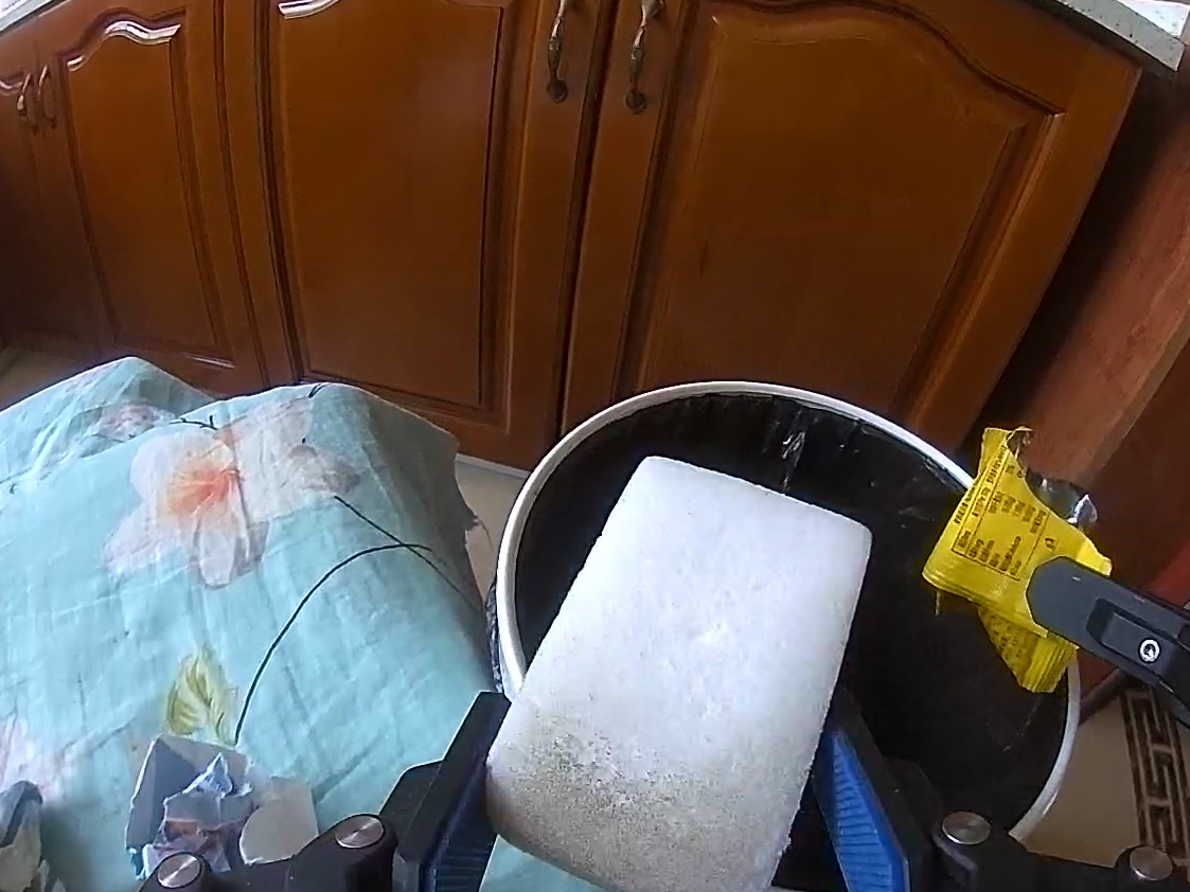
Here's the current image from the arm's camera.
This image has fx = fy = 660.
1. How far away does the white foam block sit from the point where this was shot in centimeters? Answer in JSON.
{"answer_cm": 9.7}
2. Determine the distance from the pale teal floral cloth located at (x=131, y=555) to the white foam block located at (x=650, y=762). Use centimeters. Answer in JSON.
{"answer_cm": 22.1}
3. If I'm looking through this camera, how far away is the pale teal floral cloth in centimeters? Answer in JSON.
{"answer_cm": 18.9}
4. Would you mind estimating how wide the white foam block is in centimeters? Answer in JSON.
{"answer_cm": 4.8}
